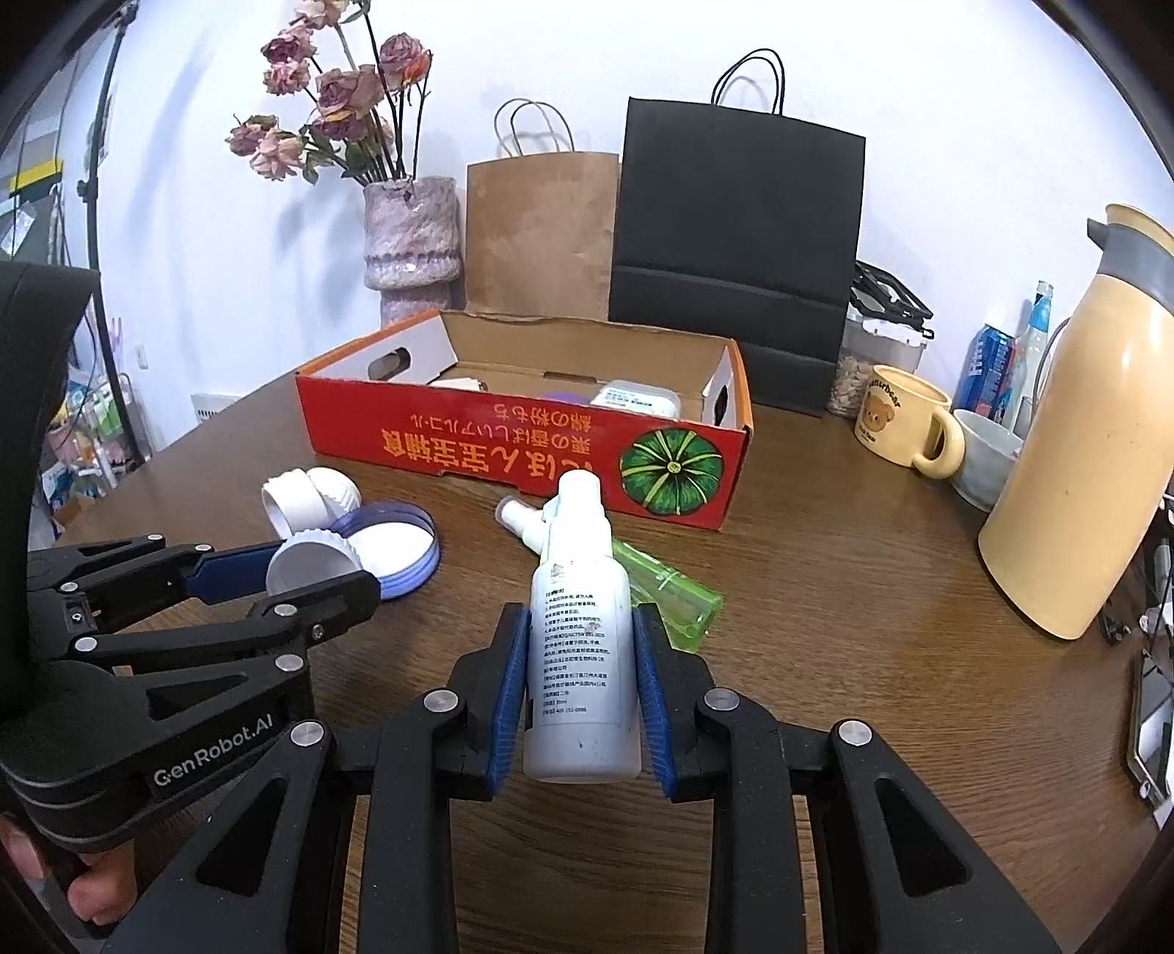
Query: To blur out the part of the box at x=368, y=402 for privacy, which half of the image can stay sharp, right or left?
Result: right
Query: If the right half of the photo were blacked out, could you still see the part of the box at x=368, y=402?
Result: yes
